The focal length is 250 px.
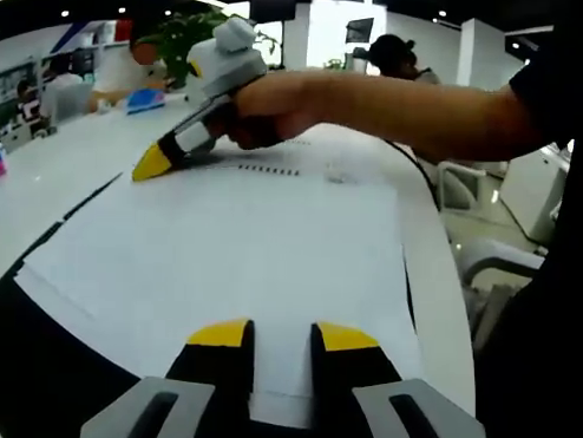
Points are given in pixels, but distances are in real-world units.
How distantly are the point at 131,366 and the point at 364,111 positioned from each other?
0.282m

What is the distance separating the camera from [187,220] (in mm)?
191

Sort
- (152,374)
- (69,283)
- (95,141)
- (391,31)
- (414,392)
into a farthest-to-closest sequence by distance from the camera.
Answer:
(391,31)
(95,141)
(69,283)
(152,374)
(414,392)

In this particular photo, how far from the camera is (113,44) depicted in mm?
2916

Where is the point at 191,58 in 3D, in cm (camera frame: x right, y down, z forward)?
(-10.1, -16.6, 20.4)

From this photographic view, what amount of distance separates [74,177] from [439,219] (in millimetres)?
466

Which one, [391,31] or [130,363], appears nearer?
[130,363]

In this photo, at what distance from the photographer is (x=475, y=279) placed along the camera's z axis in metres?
0.339

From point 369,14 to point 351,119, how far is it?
5.543 m

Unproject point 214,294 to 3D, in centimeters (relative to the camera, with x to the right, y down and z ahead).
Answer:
(-4.5, 4.4, 13.6)

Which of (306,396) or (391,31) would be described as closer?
(306,396)

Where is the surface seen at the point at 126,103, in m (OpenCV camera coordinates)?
(-0.514, -0.367, 0.600)

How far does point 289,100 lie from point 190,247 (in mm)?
164

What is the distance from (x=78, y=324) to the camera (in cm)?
9.9

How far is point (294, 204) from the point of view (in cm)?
22.0

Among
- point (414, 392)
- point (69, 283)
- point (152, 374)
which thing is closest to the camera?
point (414, 392)

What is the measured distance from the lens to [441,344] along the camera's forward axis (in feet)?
0.380

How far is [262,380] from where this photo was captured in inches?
3.84

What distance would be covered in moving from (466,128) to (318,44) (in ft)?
17.328

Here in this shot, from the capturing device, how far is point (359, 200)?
23.4cm

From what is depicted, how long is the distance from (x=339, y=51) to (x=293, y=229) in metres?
5.316

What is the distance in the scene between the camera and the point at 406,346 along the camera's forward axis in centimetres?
11.4
